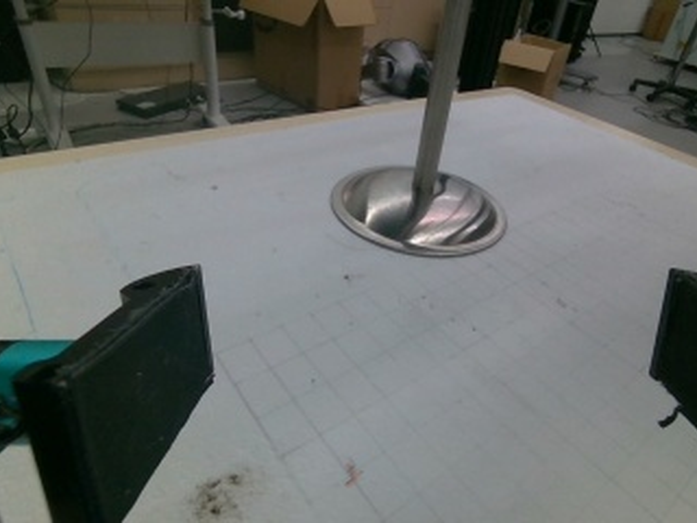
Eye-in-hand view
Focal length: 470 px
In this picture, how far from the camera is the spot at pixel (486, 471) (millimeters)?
211 mm
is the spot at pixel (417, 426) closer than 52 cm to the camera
Yes
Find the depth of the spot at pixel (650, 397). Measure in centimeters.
25.1 cm
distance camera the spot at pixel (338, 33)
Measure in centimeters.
221.6 cm
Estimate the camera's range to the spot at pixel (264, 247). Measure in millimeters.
340 mm
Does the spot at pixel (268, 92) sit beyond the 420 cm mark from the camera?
No
